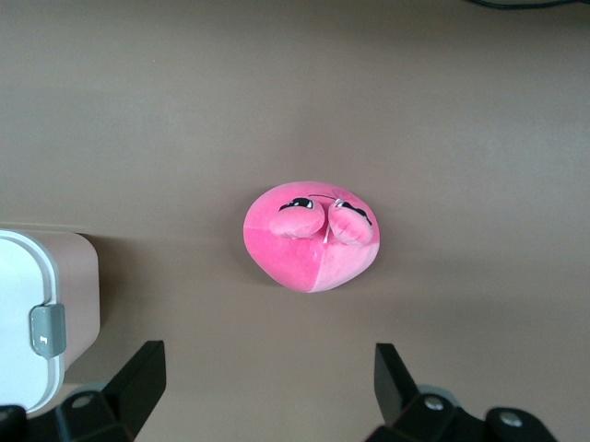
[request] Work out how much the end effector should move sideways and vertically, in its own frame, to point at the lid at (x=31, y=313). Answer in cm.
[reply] left by 30.4 cm / down by 7.9 cm
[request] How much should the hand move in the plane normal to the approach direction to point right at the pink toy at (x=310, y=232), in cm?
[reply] right by 2.6 cm / up by 2.5 cm
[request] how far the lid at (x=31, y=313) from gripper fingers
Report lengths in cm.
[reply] 40.4 cm
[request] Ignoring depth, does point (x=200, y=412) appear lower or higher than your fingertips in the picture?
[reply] lower
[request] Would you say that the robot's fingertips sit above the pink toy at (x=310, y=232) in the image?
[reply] no
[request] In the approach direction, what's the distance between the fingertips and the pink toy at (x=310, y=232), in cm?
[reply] 21.3 cm
